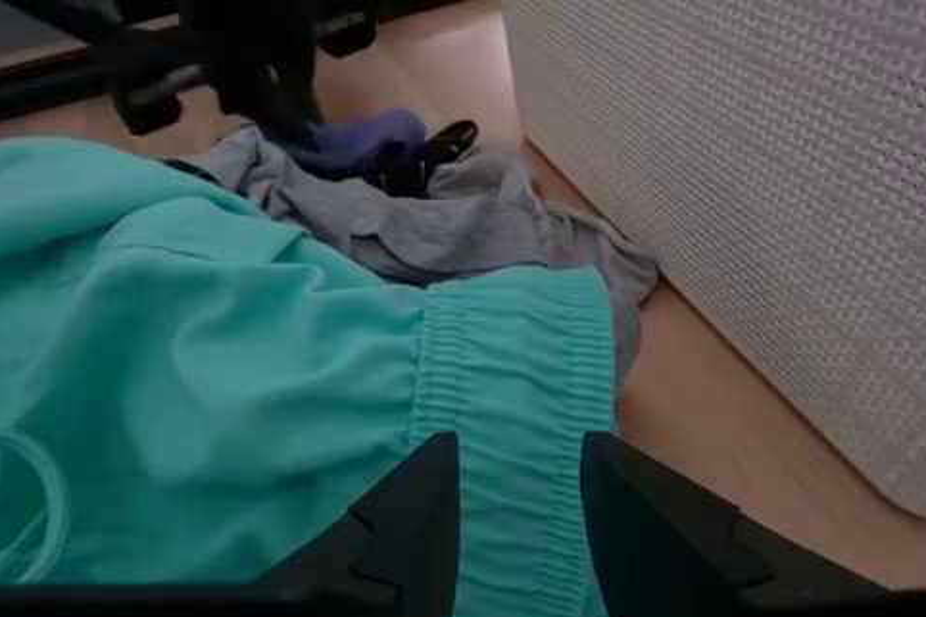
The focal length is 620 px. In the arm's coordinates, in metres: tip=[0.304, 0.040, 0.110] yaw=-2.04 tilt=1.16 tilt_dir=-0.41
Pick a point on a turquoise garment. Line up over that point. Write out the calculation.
Turquoise garment: pixel (171, 375)
Where the gripper would land: (539, 594)
Offset right in the picture ≈ -0.091 m
Offset up in the picture ≈ 0.048 m
Picture right, in the arm's axes = (cos(yaw), sin(yaw)) = (cos(-2.04), sin(-2.04)) = (-0.452, -0.892)
Picture up, in the arm's axes = (-sin(yaw), cos(yaw)) = (0.892, -0.452)
Move = offset right × picture right + offset up × picture up = -0.091 × (-0.452, -0.892) + 0.048 × (0.892, -0.452) = (0.084, 0.059) m
Target = tip + move = (0.304, 0.040) + (0.084, 0.059) = (0.388, 0.099) m
Length of the move = √(0.084² + 0.059²) = 0.103 m
Lined up before the move (within 0.02 m)? 0.103 ≥ 0.02, so no
